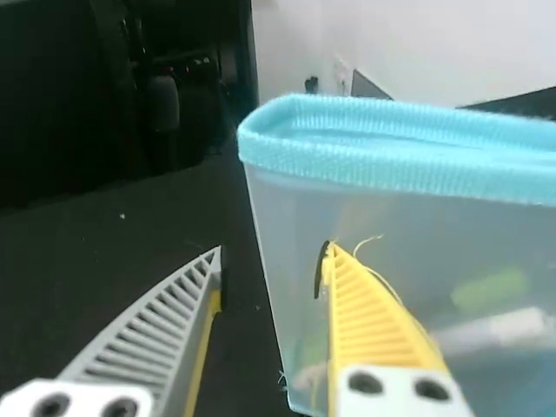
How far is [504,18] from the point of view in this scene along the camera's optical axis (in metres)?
0.688

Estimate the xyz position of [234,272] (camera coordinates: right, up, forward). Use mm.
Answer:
(-31, -63, 363)

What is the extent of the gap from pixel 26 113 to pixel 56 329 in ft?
1.352

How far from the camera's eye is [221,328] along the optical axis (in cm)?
31.8

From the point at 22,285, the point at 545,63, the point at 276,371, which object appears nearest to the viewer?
the point at 276,371

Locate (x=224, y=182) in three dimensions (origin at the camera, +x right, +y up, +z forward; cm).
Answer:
(-5.3, 2.5, 47.5)

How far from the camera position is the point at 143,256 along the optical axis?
0.390 meters

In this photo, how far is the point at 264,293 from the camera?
0.342m

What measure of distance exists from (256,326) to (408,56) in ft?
3.059

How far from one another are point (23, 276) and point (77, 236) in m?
0.062

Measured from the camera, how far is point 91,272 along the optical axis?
1.242ft

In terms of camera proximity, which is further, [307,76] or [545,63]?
[307,76]

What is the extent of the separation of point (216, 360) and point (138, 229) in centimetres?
18.3

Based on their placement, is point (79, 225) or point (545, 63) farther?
point (545, 63)

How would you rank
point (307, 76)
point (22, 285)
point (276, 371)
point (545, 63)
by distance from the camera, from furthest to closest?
point (307, 76) > point (545, 63) > point (22, 285) > point (276, 371)

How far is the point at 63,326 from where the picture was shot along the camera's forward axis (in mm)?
333

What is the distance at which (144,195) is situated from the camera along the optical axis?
1.536 ft

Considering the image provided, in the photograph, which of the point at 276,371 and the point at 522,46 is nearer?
the point at 276,371

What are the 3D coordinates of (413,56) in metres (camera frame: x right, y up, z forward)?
(0.367, 0.374, 1.008)

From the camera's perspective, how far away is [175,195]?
0.464m

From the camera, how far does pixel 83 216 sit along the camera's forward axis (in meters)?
0.448

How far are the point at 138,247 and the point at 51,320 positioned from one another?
9.9cm
